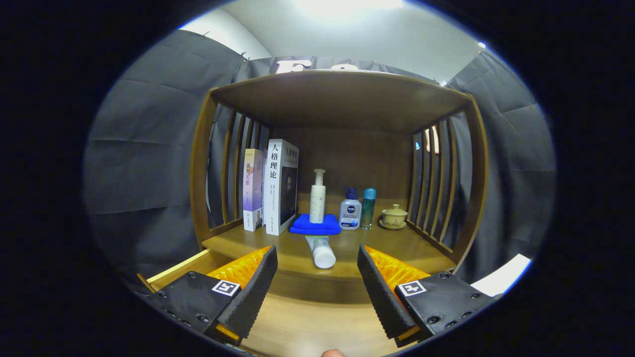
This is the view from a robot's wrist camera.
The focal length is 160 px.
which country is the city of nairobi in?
kenya
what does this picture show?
a wide-angle view of a gripper in front of a wooden shelf holding books, toiletries and a small lidded cup.
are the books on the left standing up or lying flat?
standing upright
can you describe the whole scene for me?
a gripper with two black and orange jaws is reaching toward a wooden shelf unit with slatted sides. inside are some books, a few bottles, a blue cloth, a white tube and a small lidded cup. dark grey fabric hangs around the outside.
How far does pixel (253,174) lie from the point of view of this shot? [m] Just the number.
0.372
